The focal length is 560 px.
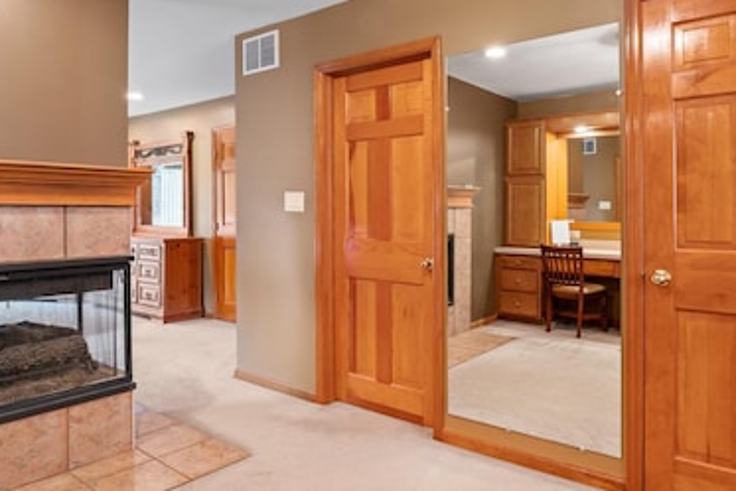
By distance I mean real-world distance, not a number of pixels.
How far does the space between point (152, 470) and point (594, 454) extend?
6.56 feet

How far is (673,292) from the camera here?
2.25 meters

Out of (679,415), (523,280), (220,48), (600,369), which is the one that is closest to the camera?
(679,415)

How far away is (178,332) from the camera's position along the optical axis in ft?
19.1

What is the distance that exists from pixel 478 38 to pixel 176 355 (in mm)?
3583

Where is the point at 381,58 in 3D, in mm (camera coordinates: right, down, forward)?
(85, -1067, 3142)

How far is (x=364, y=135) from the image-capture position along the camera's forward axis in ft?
11.0

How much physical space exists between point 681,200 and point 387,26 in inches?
71.7

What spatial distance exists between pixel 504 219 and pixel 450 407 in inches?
42.9

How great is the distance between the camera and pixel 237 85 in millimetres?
4029

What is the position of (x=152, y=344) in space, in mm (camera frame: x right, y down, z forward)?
(-1947, 888, 5324)

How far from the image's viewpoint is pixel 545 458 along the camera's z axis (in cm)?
259

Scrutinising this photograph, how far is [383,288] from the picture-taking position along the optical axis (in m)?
3.35

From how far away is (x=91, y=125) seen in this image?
115 inches

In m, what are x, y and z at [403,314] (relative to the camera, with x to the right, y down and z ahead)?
(0.21, 0.39, 3.26)

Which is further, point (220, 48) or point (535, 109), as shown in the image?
point (220, 48)

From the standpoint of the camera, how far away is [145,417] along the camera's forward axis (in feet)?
11.1

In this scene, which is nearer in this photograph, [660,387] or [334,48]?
[660,387]

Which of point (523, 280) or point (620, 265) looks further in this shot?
point (523, 280)

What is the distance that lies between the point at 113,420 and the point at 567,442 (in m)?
2.15

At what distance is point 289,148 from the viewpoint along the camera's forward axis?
369cm

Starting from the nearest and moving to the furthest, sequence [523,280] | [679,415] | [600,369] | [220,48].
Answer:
[679,415]
[600,369]
[523,280]
[220,48]

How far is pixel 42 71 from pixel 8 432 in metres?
1.64
